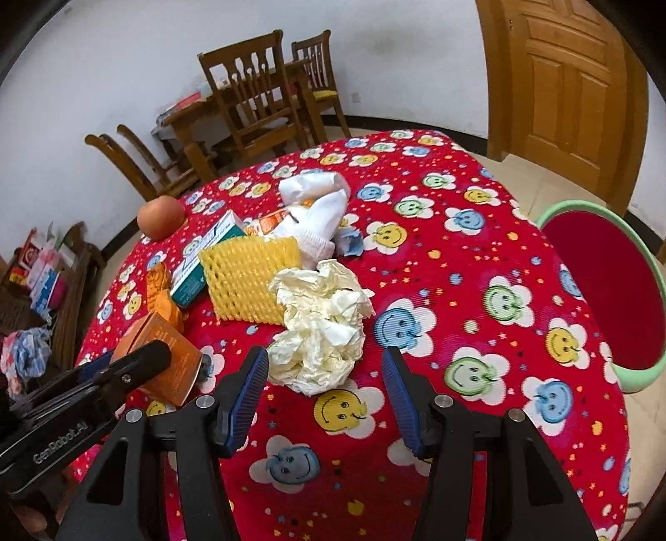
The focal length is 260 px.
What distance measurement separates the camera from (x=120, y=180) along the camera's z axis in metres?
1.618

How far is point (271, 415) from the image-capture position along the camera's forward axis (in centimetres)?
13.2

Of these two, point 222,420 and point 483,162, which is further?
point 483,162

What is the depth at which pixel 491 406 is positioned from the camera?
103 millimetres

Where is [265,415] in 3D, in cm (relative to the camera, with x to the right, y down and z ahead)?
(-3.6, 7.6, 13.3)

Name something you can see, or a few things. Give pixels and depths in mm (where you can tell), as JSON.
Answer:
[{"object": "red smiley tablecloth", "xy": [479, 291], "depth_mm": 148}, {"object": "crumpled cream paper wad", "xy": [321, 321], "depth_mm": 123}, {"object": "yellow foam fruit net", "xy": [250, 279]}]

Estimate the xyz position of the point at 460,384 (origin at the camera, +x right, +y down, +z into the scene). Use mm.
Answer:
(70, 52, 115)

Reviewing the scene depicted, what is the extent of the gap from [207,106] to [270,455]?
1.245 meters

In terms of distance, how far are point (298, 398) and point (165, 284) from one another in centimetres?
14.8

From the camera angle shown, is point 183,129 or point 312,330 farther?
point 183,129

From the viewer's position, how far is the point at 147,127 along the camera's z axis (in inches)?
58.34

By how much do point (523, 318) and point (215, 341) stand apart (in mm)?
217

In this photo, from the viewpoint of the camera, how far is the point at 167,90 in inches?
54.66

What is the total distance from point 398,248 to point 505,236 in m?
0.093

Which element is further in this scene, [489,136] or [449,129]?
[449,129]

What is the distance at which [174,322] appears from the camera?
0.564 feet

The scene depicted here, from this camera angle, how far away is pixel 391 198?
235mm

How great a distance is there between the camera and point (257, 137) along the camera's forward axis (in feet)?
3.545
